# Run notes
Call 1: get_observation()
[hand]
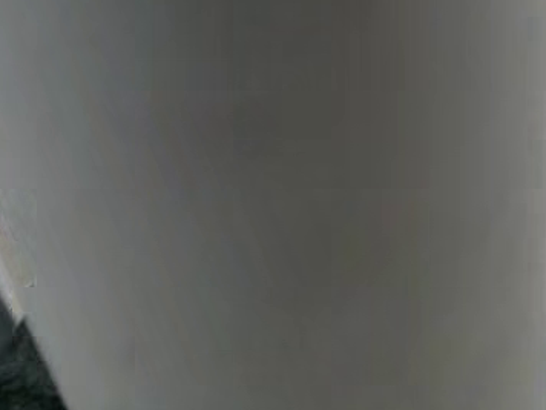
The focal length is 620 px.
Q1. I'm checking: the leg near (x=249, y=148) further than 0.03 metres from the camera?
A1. yes

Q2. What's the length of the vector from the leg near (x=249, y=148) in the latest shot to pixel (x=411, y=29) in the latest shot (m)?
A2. around 0.015 metres

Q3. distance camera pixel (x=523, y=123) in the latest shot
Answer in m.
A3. around 0.051 metres

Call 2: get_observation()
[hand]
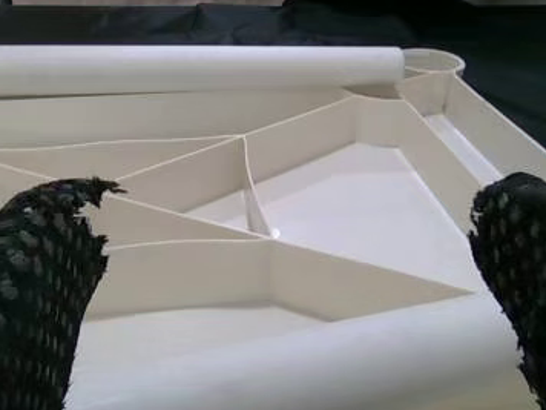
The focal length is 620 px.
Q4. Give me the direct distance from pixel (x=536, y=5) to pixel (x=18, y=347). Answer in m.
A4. around 0.766 metres

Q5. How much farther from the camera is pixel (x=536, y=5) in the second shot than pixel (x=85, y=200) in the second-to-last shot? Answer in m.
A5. 0.661 metres

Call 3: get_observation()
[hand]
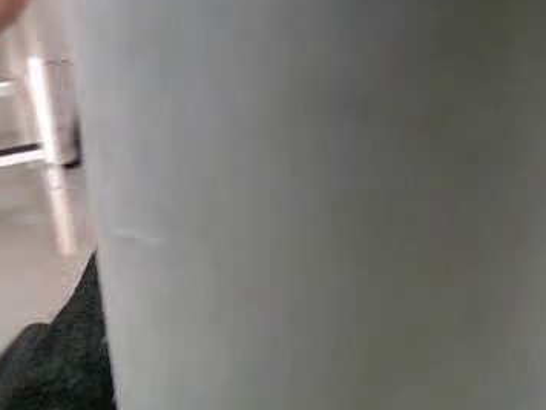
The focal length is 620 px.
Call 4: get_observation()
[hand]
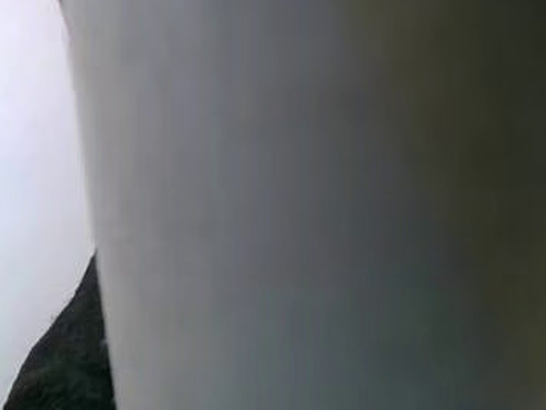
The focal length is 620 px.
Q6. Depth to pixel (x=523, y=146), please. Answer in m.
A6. around 0.046 metres

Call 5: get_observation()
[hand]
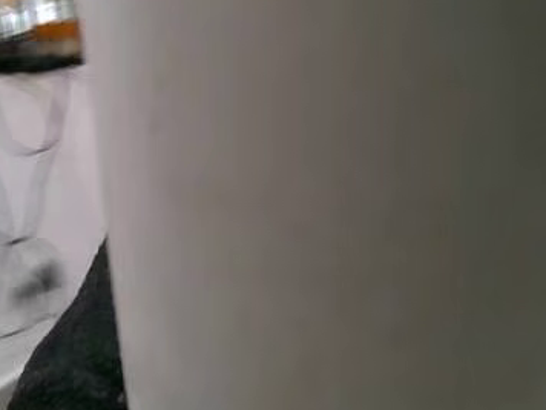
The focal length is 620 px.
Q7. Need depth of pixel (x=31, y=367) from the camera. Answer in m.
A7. around 0.075 metres

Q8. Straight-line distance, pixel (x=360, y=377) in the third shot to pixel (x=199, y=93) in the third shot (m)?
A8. around 0.029 metres

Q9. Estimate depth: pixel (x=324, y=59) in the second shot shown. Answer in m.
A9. around 0.400 metres

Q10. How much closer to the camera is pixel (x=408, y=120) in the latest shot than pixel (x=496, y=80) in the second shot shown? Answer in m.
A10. 0.460 metres

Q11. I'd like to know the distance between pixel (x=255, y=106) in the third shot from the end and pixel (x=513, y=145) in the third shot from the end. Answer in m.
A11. around 0.019 metres

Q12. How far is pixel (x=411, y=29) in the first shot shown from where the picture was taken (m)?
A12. around 0.045 metres

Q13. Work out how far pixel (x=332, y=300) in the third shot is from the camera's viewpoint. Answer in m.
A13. around 0.054 metres

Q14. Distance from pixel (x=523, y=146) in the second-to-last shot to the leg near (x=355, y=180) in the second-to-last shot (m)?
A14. around 0.012 metres

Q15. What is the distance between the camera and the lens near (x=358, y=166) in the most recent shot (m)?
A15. around 0.047 metres

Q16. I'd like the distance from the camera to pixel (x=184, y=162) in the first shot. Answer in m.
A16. around 0.049 metres

